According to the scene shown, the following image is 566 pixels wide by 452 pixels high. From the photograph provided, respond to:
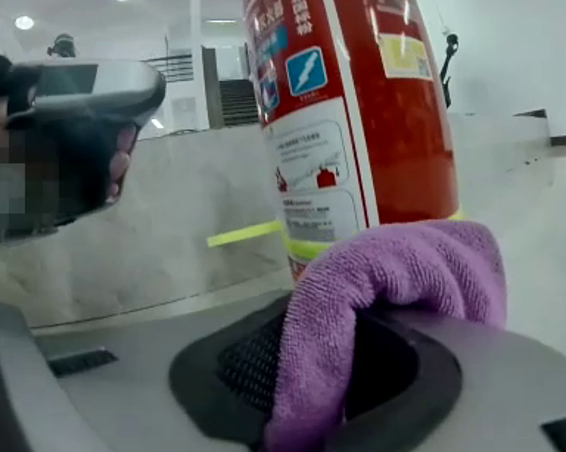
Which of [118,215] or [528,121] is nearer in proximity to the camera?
[118,215]

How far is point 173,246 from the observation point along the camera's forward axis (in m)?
0.404

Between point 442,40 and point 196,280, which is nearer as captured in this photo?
point 196,280

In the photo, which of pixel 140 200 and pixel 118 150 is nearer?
pixel 118 150

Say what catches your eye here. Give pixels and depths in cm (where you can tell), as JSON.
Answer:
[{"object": "labelled extinguisher", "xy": [350, 65]}, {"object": "cloth", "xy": [394, 281], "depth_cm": 7.9}]

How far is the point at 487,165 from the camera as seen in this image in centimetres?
65.4

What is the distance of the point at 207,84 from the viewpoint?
1906 mm

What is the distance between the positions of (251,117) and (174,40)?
17.690 ft

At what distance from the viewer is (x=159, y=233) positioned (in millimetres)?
392

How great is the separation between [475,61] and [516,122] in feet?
5.124

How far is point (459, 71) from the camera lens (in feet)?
5.337

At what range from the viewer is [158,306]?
41.2 centimetres

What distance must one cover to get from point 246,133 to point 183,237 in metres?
0.224

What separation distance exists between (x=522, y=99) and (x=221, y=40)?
8199 mm

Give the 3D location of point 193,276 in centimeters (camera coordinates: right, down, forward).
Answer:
(-17.0, 9.8, 42.9)

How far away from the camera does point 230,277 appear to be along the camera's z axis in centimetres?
44.9

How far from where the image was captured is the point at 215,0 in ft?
14.403

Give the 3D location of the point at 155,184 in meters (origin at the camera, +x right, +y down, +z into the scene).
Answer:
(-0.225, -0.065, 0.372)
